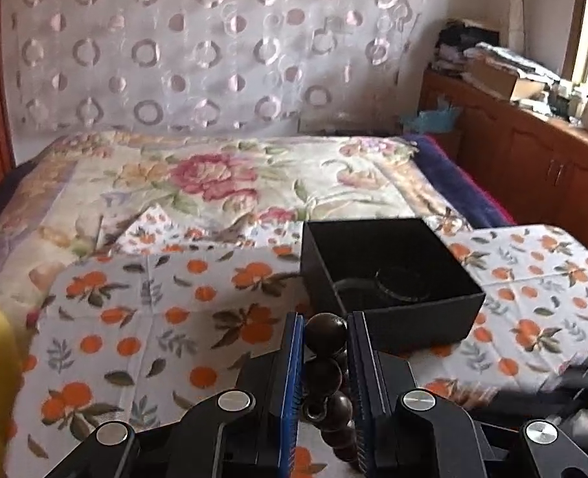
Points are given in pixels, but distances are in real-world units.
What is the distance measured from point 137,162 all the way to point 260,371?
1257 millimetres

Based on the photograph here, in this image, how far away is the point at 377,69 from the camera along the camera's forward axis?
6.912 ft

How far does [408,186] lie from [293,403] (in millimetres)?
1237

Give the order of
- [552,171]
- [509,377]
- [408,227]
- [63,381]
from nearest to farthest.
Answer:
1. [63,381]
2. [509,377]
3. [408,227]
4. [552,171]

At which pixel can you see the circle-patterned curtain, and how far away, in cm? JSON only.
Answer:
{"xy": [210, 11], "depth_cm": 176.2}

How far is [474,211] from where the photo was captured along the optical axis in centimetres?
113.4

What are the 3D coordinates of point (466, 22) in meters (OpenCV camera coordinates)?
(0.974, -1.247, 1.890)

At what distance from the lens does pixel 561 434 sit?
0.190 ft

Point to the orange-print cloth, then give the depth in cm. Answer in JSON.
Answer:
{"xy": [171, 335], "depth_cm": 32.0}

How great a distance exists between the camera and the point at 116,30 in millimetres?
1688

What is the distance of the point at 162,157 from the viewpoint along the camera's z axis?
126.4 centimetres

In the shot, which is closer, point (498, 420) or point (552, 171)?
point (498, 420)

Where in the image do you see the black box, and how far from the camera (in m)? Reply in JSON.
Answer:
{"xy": [392, 280], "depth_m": 0.377}

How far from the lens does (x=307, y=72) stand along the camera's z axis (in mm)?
2066

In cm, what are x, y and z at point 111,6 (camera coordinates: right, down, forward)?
(-95.0, -114.9, 160.8)

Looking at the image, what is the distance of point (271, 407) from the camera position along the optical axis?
0.267 feet

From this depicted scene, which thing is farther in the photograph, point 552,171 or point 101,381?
point 552,171

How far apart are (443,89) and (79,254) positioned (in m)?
2.04

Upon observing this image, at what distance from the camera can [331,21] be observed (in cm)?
191.7

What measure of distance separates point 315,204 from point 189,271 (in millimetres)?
717
